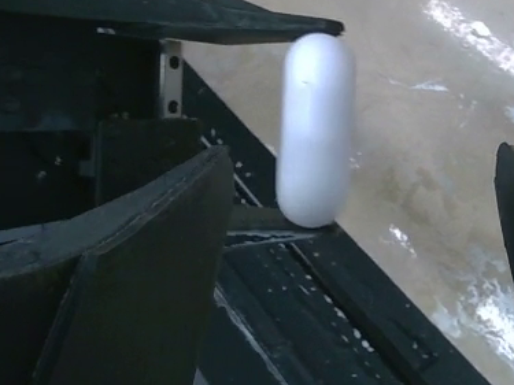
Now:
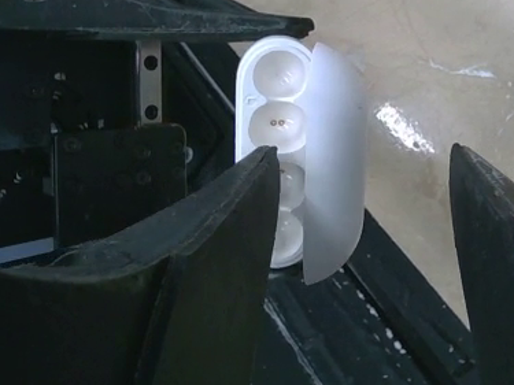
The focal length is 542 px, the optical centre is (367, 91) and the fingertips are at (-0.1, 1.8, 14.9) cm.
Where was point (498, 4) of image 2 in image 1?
[449, 27]
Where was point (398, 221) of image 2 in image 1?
[362, 227]
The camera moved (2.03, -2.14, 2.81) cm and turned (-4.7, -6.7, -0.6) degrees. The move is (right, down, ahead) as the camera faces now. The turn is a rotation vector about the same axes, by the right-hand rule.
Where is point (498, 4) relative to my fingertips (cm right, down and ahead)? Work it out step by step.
Same point in image 1: (449, 27)
Lens distortion: small
Without the rotation = (449, 27) rotated by (4.7, 6.7, 0.6) degrees = (518, -20)
Parallax in y = -20 - 4 = -24 px
Pixels from centre = -20 - 91 = -111 px
Depth = (focal length * move down - pixels from centre * move ahead) / parallax = (542 * (-2.14) - (-111) * 2.81) / (-24) = (-1159.88 - (-311.91)) / (-24) = -847.97 / (-24) = 35.3 cm
Right of the camera = (x - centre x) * depth / focal length = (498 - 367) * 35.3 / 542 = 8.5 cm
Down from the camera = (y - centre y) * depth / focal length = (4 - 91) * 35.3 / 542 = -5.7 cm
Offset = (right, down, depth) - fingertips = (8.5, -5.7, 35.3) - (-0.1, 1.8, 14.9) = (8.6, -7.5, 20.4) cm
Would closing now pinch that exact spot? no
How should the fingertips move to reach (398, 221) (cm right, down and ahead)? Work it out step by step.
Same point in image 1: (362, 227)
Lens distortion: small
Without the rotation = (362, 227) rotated by (4.7, 6.7, 0.6) degrees = (424, 181)
Parallax in y = 181 - 221 = -40 px
Pixels from centre = 181 - 91 = 90 px
Depth = (focal length * move down - pixels from centre * move ahead) / parallax = (542 * (-2.14) - 90 * 2.81) / (-40) = (-1159.88 - 252.9) / (-40) = -1412.78 / (-40) = 35.3 cm
Right of the camera = (x - centre x) * depth / focal length = (398 - 367) * 35.3 / 542 = 2.0 cm
Down from the camera = (y - centre y) * depth / focal length = (221 - 91) * 35.3 / 542 = 8.5 cm
Offset = (right, down, depth) - fingertips = (2.0, 8.5, 35.3) - (-0.1, 1.8, 14.9) = (2.1, 6.7, 20.4) cm
Would closing now pinch that exact spot? no
